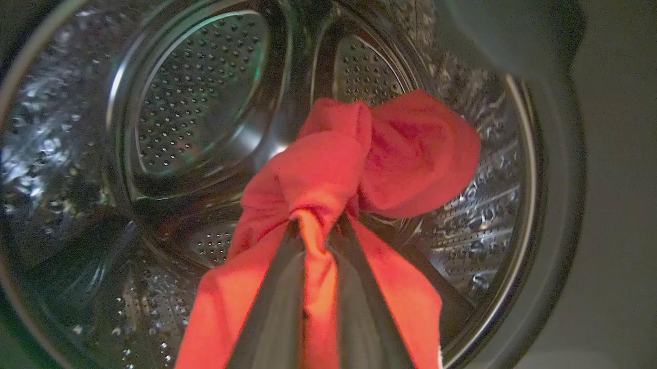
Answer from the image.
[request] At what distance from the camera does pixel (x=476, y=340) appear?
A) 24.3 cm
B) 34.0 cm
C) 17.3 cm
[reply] C
